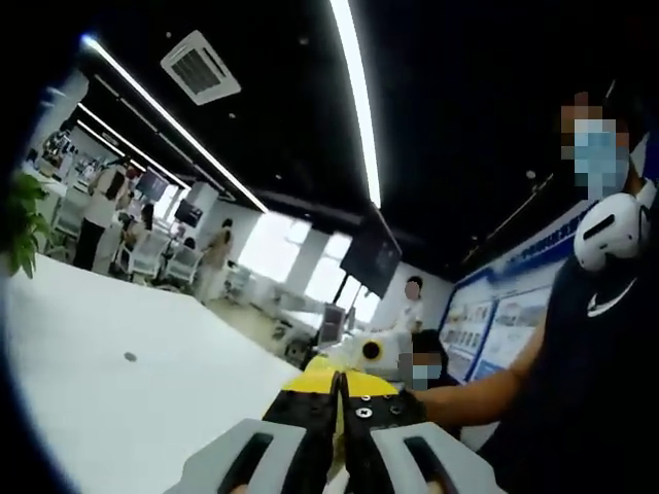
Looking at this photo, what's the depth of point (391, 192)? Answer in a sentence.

The z-distance from the camera to point (391, 192) is 318 centimetres.

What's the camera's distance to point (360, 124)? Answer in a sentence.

Relative to the camera, point (360, 124) sits at a depth of 155 centimetres.

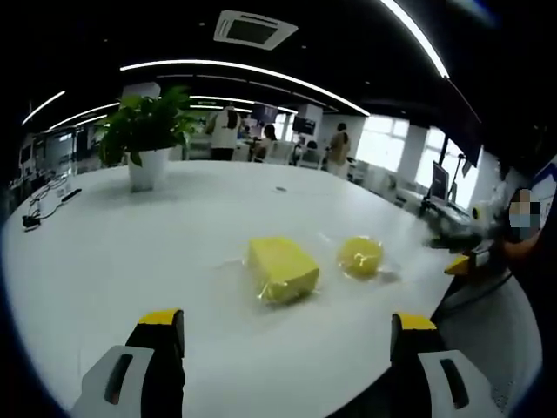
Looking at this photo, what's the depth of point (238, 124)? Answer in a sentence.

The z-distance from the camera to point (238, 124) is 241 centimetres.

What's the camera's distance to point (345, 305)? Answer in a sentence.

Relative to the camera, point (345, 305) sits at a depth of 23 centimetres.

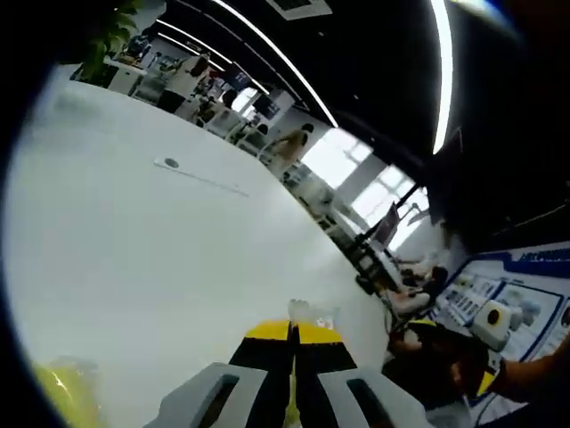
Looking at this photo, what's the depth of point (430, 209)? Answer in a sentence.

The z-distance from the camera to point (430, 209) is 84 centimetres.

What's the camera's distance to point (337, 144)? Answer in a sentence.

Relative to the camera, point (337, 144) sits at a depth of 504 centimetres.

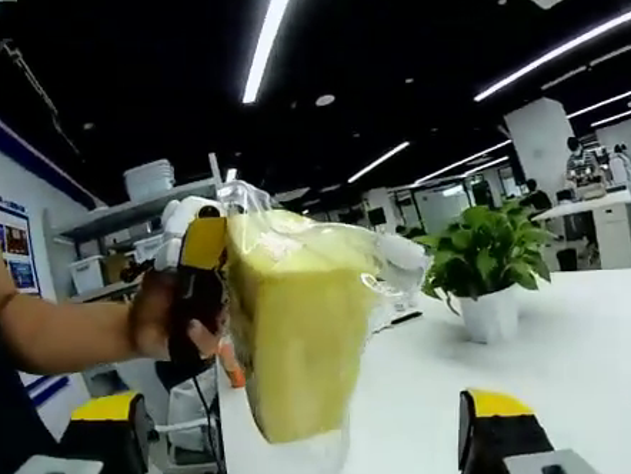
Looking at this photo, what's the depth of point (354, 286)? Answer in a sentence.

The z-distance from the camera to point (354, 286) is 9 centimetres.

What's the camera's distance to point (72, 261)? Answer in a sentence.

Relative to the camera, point (72, 261) sits at a depth of 207 centimetres.

